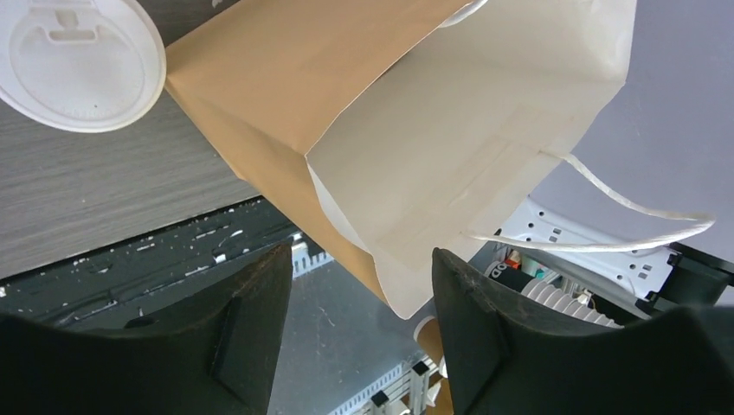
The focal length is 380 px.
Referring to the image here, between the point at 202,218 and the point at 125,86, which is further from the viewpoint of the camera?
the point at 202,218

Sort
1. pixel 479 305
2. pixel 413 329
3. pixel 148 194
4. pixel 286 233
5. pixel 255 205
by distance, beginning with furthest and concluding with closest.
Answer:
pixel 413 329 → pixel 286 233 → pixel 255 205 → pixel 148 194 → pixel 479 305

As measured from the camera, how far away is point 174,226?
1.226ft

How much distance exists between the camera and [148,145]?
0.331 metres

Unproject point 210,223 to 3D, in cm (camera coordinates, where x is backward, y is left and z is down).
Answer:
(-39.6, 16.6, 1.4)

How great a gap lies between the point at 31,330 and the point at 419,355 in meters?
0.832

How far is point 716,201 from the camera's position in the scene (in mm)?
531

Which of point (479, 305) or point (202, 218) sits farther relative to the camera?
point (202, 218)

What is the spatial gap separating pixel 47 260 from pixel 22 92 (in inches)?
7.20

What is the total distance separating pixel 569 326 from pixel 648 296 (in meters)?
0.465

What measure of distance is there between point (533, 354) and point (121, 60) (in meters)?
0.256

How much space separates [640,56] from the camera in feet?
1.781

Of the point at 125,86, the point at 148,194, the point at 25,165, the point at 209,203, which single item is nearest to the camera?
the point at 125,86

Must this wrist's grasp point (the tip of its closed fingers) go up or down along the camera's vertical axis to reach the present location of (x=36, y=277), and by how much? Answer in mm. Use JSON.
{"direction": "down", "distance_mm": 40}

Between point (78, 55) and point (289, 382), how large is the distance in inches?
20.25

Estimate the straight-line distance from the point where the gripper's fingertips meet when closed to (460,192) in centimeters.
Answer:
13.8

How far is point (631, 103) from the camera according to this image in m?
0.570

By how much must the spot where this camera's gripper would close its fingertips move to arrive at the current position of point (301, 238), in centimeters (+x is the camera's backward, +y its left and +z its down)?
(-32.8, 8.1, 1.8)

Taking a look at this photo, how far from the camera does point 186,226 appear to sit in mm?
382

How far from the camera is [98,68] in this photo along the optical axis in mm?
211

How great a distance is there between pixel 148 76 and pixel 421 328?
2.163ft

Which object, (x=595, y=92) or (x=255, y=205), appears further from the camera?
(x=255, y=205)

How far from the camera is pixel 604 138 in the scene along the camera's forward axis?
0.617 metres

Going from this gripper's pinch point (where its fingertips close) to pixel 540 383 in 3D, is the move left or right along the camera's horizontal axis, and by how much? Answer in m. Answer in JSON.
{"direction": "right", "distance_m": 0.029}

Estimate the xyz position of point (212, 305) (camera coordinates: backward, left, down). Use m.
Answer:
(-0.087, 0.036, 0.022)

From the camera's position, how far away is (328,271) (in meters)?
0.532

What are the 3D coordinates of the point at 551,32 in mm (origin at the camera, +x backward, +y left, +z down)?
(-248, -124, -119)
